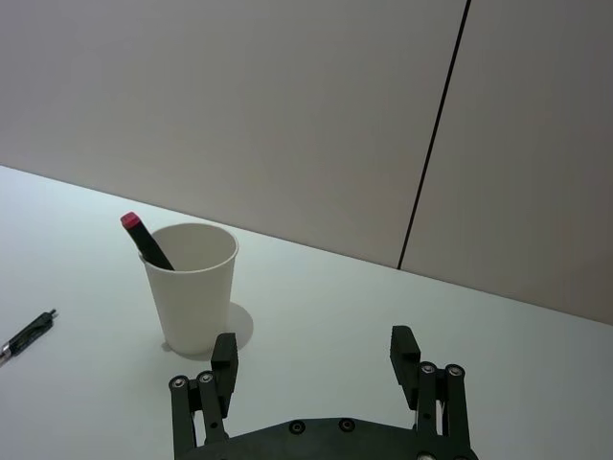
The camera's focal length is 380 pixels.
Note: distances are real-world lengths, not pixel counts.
Pixel (113, 126) lies at a distance from pixel (269, 153) of about 263 millimeters.
The z-distance from the camera to pixel (134, 28) is 504 millimeters.
The camera is separated from pixel (222, 34) by 475 millimeters.
In this image, the depth of pixel (297, 134) is roughly 508 millimeters.
The z-distance from the camera to pixel (269, 153) is 535 millimeters.
